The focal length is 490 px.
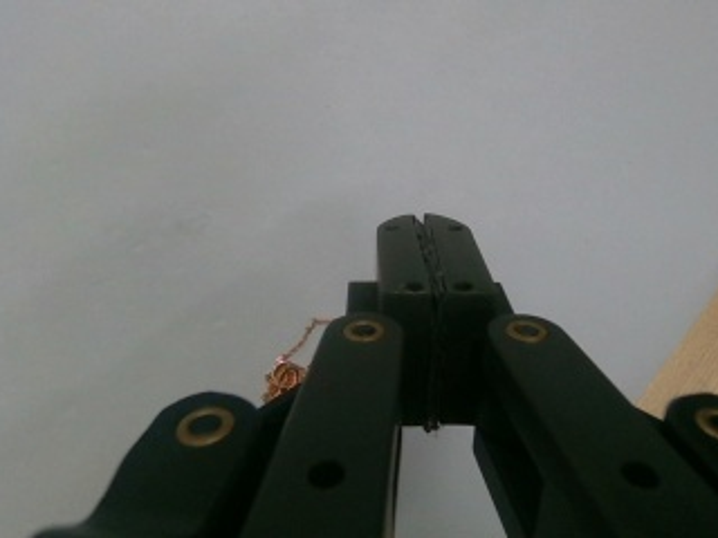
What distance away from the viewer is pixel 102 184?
144mm

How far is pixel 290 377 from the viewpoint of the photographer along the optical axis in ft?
0.43

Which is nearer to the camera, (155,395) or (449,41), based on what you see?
(155,395)

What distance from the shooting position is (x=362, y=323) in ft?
0.26

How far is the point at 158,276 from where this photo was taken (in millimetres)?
137

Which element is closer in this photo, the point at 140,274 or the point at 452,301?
the point at 452,301

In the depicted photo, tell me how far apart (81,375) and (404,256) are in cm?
9.1

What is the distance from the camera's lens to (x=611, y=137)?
165 mm

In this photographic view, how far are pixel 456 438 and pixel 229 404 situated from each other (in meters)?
0.08

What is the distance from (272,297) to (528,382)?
8.7 cm

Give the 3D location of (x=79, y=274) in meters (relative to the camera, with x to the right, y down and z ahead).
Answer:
(-0.075, 0.002, 0.135)

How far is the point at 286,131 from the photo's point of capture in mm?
154

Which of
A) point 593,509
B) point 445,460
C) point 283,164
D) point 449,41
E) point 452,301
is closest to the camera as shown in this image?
point 593,509

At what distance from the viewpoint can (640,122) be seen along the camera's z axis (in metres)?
0.17

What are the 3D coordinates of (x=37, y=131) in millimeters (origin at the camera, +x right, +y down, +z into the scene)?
(-94, -40, 147)

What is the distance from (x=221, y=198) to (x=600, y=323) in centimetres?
12.0

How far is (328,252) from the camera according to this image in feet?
0.47

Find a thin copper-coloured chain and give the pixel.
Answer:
(290, 368)
